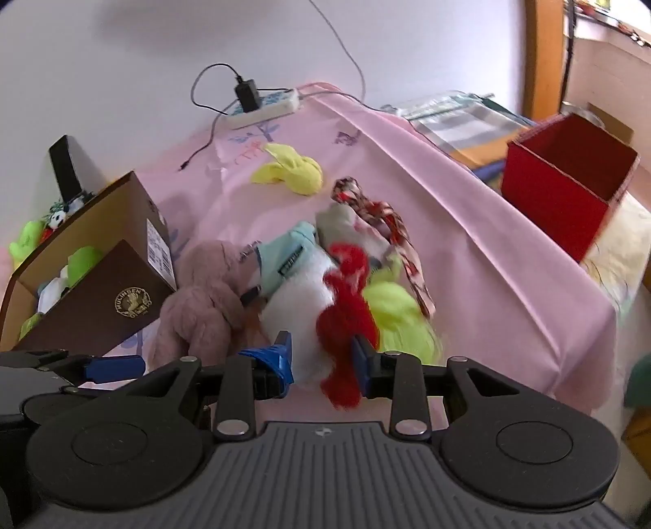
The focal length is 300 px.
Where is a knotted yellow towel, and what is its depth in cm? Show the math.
Position in the image: (301, 173)
Edge pixels: (286, 184), (294, 149)
Apparent size = sqrt((294 - 286)^2 + (184 - 149)^2) = 36 px
Physical size ≈ 4.8 cm
Depth = focal length * physical size / apparent size = 300 * 4.8 / 36 = 40.0 cm
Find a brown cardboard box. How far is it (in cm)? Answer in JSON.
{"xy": [121, 296], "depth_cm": 27.5}
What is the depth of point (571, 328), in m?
0.216
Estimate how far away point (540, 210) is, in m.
0.387
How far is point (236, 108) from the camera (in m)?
0.644
